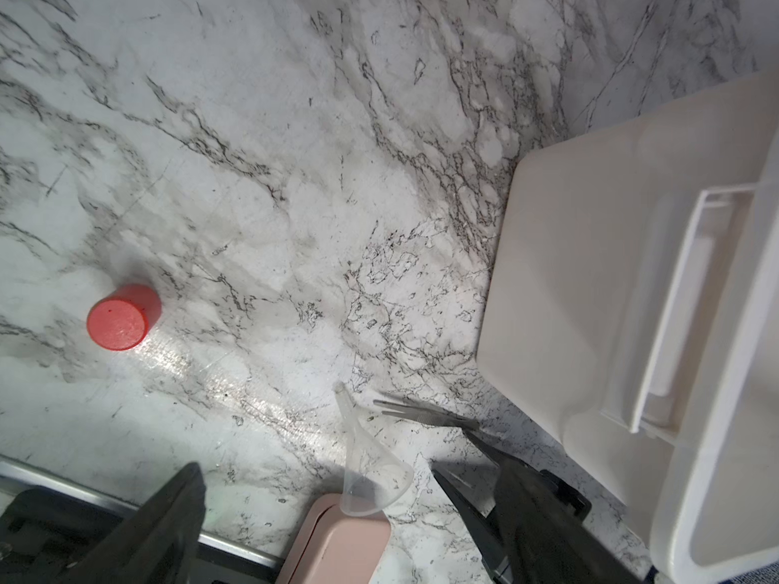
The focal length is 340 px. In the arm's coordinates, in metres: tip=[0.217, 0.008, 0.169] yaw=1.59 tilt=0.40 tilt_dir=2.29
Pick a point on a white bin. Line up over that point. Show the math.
White bin: pixel (646, 341)
Spot straight below the gripper: (274, 318)
Error right in the picture: about 0.132 m
Error up in the picture: about 0.022 m, ignoring height (the point only appears below the landing spot because of the viewpoint)
Picture right, in the arm's axes = (cos(yaw), sin(yaw)) = (cos(1.59), sin(1.59)) = (-0.019, 1.000)
Picture up, in the arm's axes = (-sin(yaw), cos(yaw)) = (-1.000, -0.019)
Move = error right * picture right + error up * picture up = 0.132 * (-0.019, 1.000) + 0.022 * (-1.000, -0.019) = (-0.025, 0.132) m
Target = tip + move = (0.217, 0.008) + (-0.025, 0.132) = (0.192, 0.140) m
Distance to move = sqrt((-0.025)^2 + 0.132^2) = 0.134 m
Lined up to begin with (within 0.02 m)? 0.134 >= 0.02, so no
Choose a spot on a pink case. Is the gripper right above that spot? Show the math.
Pink case: pixel (336, 553)
Spot straight below the gripper: (274, 318)
Error right in the picture: about 0.035 m
Error up in the picture: about -0.170 m
Picture right, in the arm's axes = (cos(yaw), sin(yaw)) = (cos(1.59), sin(1.59)) = (-0.019, 1.000)
Picture up, in the arm's axes = (-sin(yaw), cos(yaw)) = (-1.000, -0.019)
Move = error right * picture right + error up * picture up = 0.035 * (-0.019, 1.000) + (-0.170) * (-1.000, -0.019) = (0.169, 0.038) m
Target = tip + move = (0.217, 0.008) + (0.169, 0.038) = (0.386, 0.046) m
Distance to move = sqrt(0.169^2 + 0.038^2) = 0.173 m
Lined up (within 0.02 m)? 0.173 >= 0.02, so no
